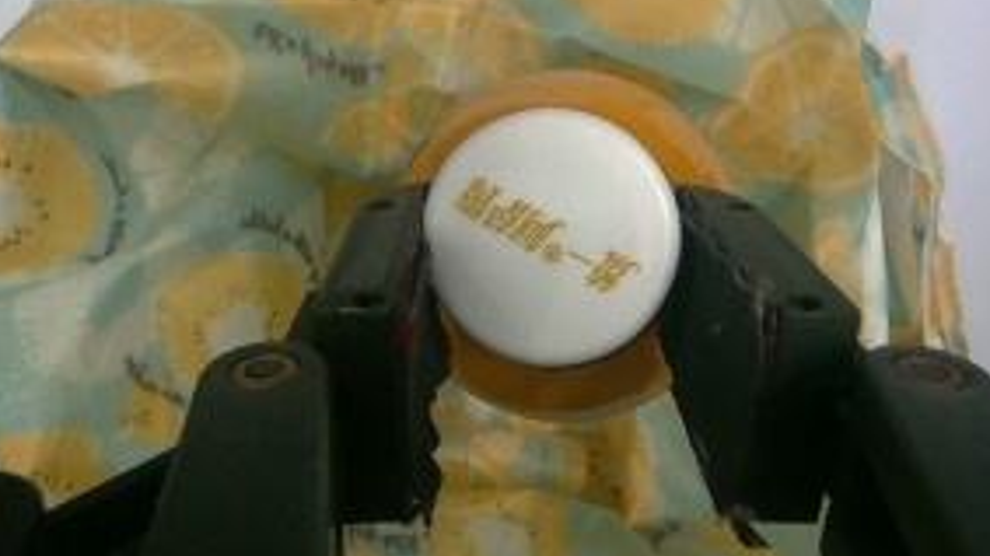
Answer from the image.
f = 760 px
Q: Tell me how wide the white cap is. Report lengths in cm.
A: approximately 3.0 cm
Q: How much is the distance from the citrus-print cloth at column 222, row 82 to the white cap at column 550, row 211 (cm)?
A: approximately 12.1 cm
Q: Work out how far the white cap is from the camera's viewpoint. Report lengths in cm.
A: approximately 9.4 cm
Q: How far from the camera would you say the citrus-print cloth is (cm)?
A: approximately 18.6 cm
